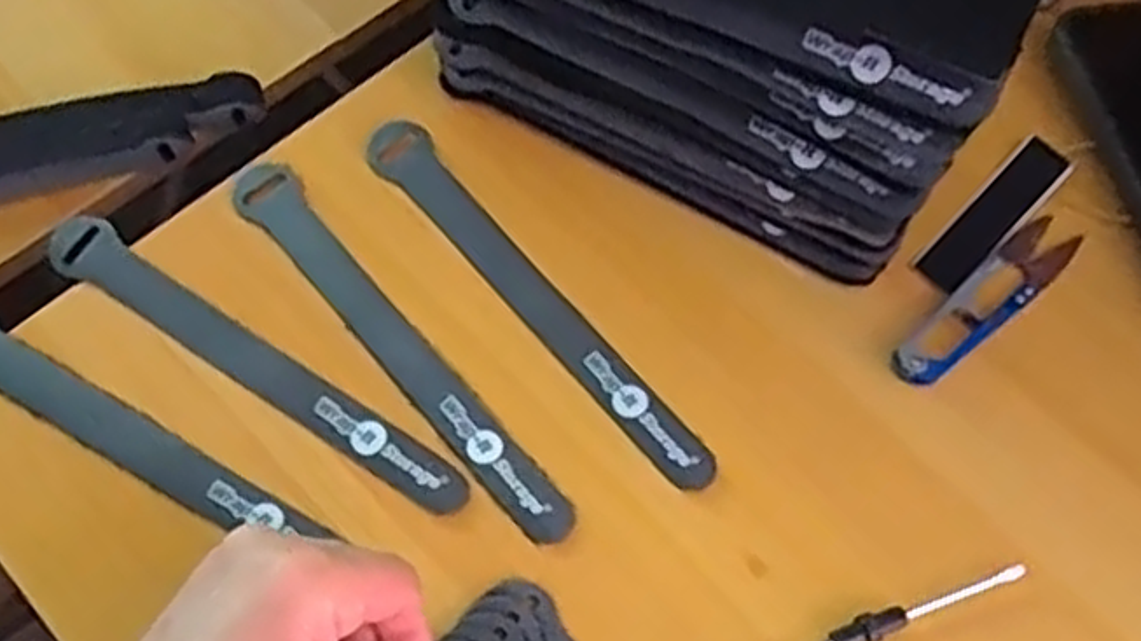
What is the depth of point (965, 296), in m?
0.434
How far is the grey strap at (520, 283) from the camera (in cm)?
44.3
